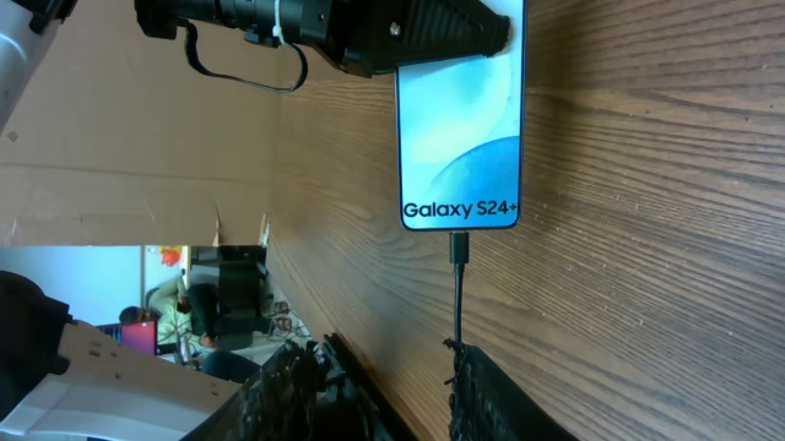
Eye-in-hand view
Say the move that gets the fingers lined up with the phone.
[a] right: 3.9 centimeters; down: 4.0 centimeters [b] left: 3.9 centimeters; down: 4.0 centimeters [c] left: 3.9 centimeters; up: 4.0 centimeters [d] right: 3.9 centimeters; up: 4.0 centimeters
[d] right: 3.9 centimeters; up: 4.0 centimeters
